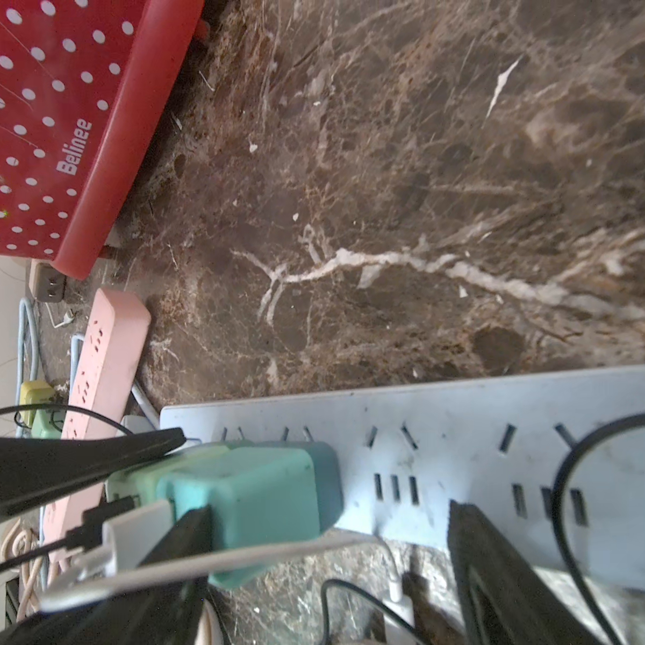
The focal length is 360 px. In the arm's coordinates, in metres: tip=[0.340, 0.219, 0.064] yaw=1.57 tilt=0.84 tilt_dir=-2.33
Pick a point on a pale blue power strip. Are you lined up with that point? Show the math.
Pale blue power strip: pixel (461, 447)
Spot straight below the gripper: (386, 495)
Gap right in the picture ~ 0.025 m
Gap up in the picture ~ 0.018 m
Picture right, in the arm's axes = (cos(yaw), sin(yaw)) = (cos(1.57), sin(1.57)) = (0.001, 1.000)
Picture up, in the arm's axes = (-sin(yaw), cos(yaw)) = (-1.000, 0.001)
Move = gap right * picture right + gap up * picture up = 0.025 * (0.001, 1.000) + 0.018 * (-1.000, 0.001) = (-0.018, 0.025) m
New position = tip + move = (0.340, 0.219) + (-0.018, 0.025) = (0.322, 0.244) m
Length of the move = sqrt((-0.018)**2 + 0.025**2) = 0.031 m
Lined up (within 0.02 m)? 0.031 >= 0.02, so no
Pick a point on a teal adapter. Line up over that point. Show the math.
Teal adapter: pixel (259, 503)
Spot straight below the gripper: (386, 495)
Gap right in the picture ~ -0.021 m
Gap up in the picture ~ 0.002 m
Picture right, in the arm's axes = (cos(yaw), sin(yaw)) = (cos(1.57), sin(1.57)) = (0.001, 1.000)
Picture up, in the arm's axes = (-sin(yaw), cos(yaw)) = (-1.000, 0.001)
Move = gap right * picture right + gap up * picture up = -0.021 * (0.001, 1.000) + 0.002 * (-1.000, 0.001) = (-0.002, -0.021) m
New position = tip + move = (0.340, 0.219) + (-0.002, -0.021) = (0.338, 0.198) m
Length of the move = sqrt((-0.002)**2 + (-0.021)**2) = 0.021 m
Already lined up (within 0.02 m)? 0.021 >= 0.02, so no
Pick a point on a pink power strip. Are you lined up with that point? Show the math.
Pink power strip: pixel (108, 357)
Spot straight below the gripper: (386, 495)
Gap right in the picture ~ -0.229 m
Gap up in the picture ~ 0.036 m
Picture right, in the arm's axes = (cos(yaw), sin(yaw)) = (cos(1.57), sin(1.57)) = (0.001, 1.000)
Picture up, in the arm's axes = (-sin(yaw), cos(yaw)) = (-1.000, 0.001)
Move = gap right * picture right + gap up * picture up = -0.229 * (0.001, 1.000) + 0.036 * (-1.000, 0.001) = (-0.036, -0.229) m
New position = tip + move = (0.340, 0.219) + (-0.036, -0.229) = (0.304, -0.010) m
Length of the move = sqrt((-0.036)**2 + (-0.229)**2) = 0.232 m
Lined up (within 0.02 m)? 0.232 >= 0.02, so no
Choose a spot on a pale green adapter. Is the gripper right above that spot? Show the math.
Pale green adapter: pixel (130, 480)
Spot straight below the gripper: (386, 495)
Gap right in the picture ~ -0.076 m
Gap up in the picture ~ -0.001 m
Picture right, in the arm's axes = (cos(yaw), sin(yaw)) = (cos(1.57), sin(1.57)) = (0.001, 1.000)
Picture up, in the arm's axes = (-sin(yaw), cos(yaw)) = (-1.000, 0.001)
Move = gap right * picture right + gap up * picture up = -0.076 * (0.001, 1.000) + (-0.001) * (-1.000, 0.001) = (0.001, -0.076) m
New position = tip + move = (0.340, 0.219) + (0.001, -0.076) = (0.341, 0.143) m
Length of the move = sqrt(0.001**2 + (-0.076)**2) = 0.076 m
Lined up (within 0.02 m)? 0.076 >= 0.02, so no
